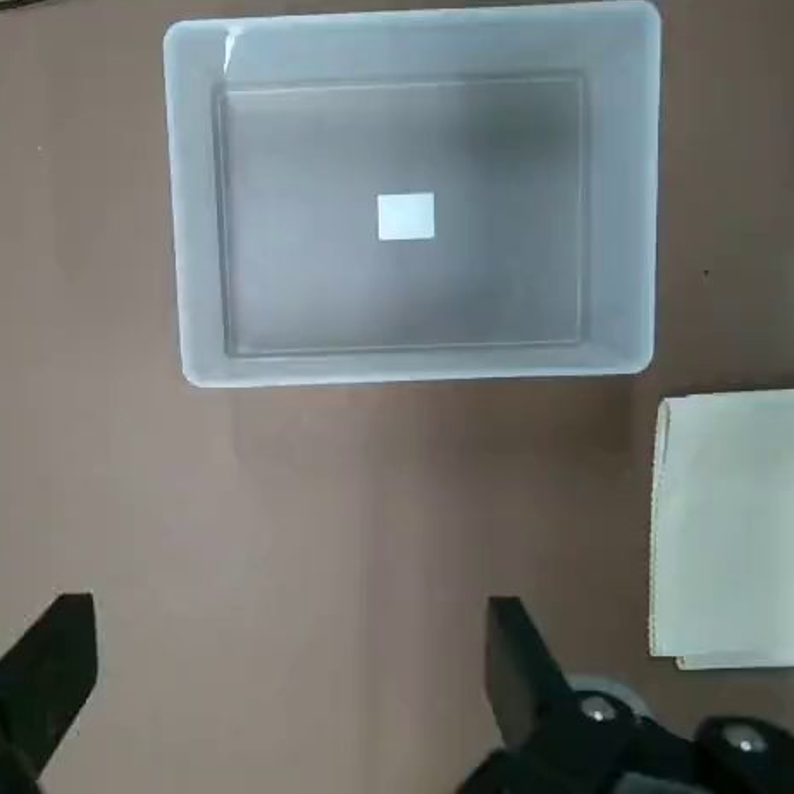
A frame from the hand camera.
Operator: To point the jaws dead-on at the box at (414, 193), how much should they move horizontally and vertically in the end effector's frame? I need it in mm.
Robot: right by 70mm, then up by 160mm
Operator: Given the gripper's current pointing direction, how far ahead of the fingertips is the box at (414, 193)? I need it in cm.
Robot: 41.4cm
